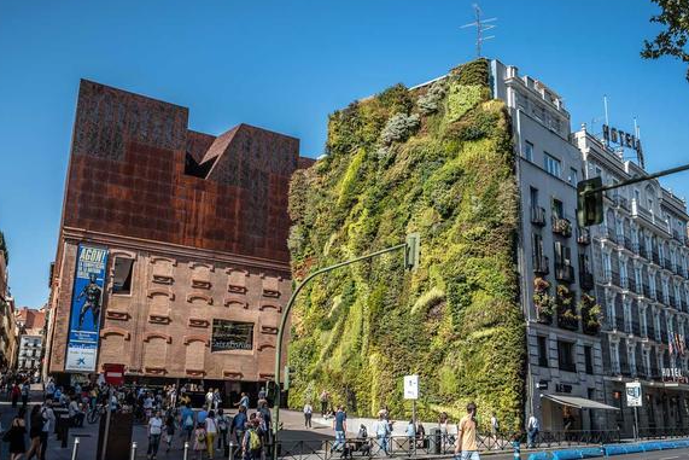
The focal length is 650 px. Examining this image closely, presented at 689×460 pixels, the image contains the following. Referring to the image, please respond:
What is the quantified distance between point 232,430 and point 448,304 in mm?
15330

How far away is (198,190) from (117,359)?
15074 millimetres

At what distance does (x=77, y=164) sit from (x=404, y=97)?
81.7ft

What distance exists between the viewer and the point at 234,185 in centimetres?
5571

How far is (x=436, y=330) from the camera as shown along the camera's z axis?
37082 millimetres

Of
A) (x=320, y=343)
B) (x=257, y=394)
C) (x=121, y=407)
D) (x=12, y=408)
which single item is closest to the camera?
(x=121, y=407)

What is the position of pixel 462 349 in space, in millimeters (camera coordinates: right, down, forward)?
(6475, 6540, 35363)

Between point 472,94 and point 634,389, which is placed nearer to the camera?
point 634,389

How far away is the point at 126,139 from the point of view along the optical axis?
167 ft

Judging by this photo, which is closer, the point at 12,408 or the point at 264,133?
the point at 12,408

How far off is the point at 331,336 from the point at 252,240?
573 inches

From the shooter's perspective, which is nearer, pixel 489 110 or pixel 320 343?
pixel 489 110

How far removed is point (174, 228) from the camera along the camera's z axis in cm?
5181

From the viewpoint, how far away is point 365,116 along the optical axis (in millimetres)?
48200

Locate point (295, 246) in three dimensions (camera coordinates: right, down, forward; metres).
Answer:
(-4.02, 1.37, 52.42)

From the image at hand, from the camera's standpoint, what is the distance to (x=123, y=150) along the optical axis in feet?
166

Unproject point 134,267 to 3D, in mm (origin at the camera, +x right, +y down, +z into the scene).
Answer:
(-15986, 2846, 49130)

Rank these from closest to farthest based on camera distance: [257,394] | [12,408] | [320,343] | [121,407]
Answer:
[121,407], [12,408], [320,343], [257,394]

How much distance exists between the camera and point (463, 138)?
39.4 metres

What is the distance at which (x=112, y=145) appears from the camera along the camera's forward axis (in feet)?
165

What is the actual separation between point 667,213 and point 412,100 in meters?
27.9

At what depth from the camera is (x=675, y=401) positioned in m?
50.5

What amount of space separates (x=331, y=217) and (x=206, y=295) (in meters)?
12.4
